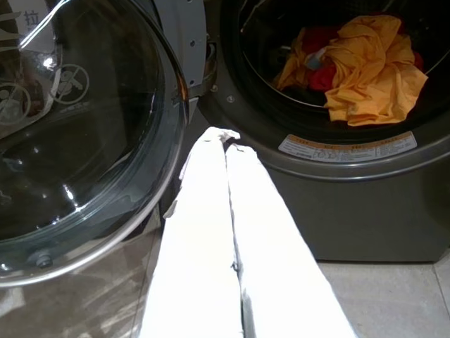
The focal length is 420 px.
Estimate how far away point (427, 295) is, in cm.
91.1
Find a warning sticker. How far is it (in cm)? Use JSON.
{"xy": [314, 151], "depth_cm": 77.2}
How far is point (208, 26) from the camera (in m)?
0.641
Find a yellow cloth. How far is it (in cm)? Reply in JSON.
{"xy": [378, 81], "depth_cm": 76.2}
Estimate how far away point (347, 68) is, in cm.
78.2
